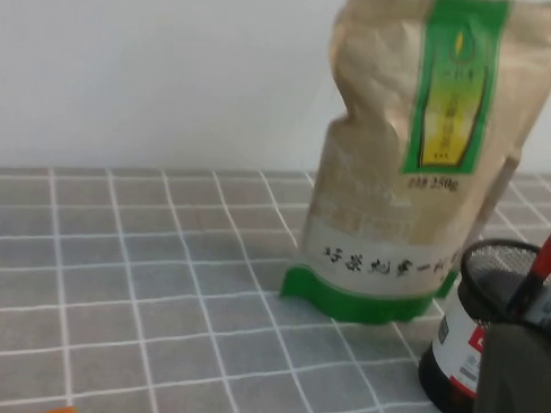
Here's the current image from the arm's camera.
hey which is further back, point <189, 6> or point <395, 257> Farther: point <189, 6>
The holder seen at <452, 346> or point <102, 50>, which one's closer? Pretty sure it's the holder seen at <452, 346>.
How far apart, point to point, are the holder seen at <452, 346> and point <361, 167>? Looks like 12.9 centimeters.
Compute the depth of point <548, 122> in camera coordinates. It's about 74.2 centimeters away.
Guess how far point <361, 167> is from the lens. Approximately 43.9 centimeters.
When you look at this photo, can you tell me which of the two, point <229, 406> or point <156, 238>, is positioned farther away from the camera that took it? Point <156, 238> is further away.
